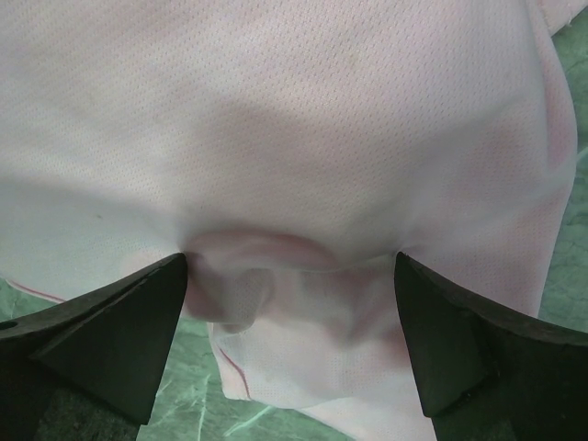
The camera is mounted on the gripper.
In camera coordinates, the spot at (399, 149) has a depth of 0.12 m.
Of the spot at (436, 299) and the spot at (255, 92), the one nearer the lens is the spot at (436, 299).
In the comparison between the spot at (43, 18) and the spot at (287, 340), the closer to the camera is the spot at (43, 18).
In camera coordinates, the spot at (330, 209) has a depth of 0.13 m.
